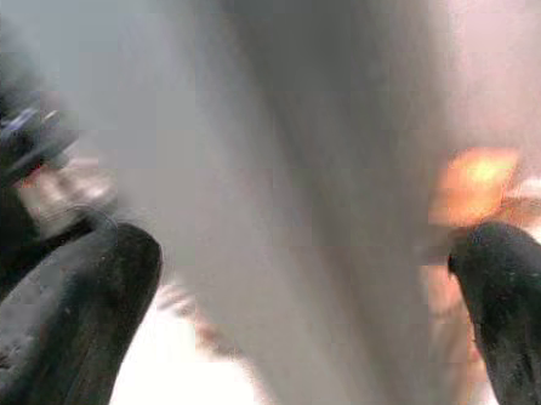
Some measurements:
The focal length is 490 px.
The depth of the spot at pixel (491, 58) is 85 cm.
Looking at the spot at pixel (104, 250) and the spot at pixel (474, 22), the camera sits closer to the spot at pixel (104, 250).
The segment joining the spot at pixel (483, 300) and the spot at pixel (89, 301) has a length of 7 cm.
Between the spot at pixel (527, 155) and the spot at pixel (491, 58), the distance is 20 cm.
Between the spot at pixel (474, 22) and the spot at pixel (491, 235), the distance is 86 cm.
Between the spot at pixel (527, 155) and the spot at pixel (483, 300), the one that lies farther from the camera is the spot at pixel (527, 155).
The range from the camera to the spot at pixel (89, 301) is 7 cm.
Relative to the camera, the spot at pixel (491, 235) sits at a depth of 9 cm.
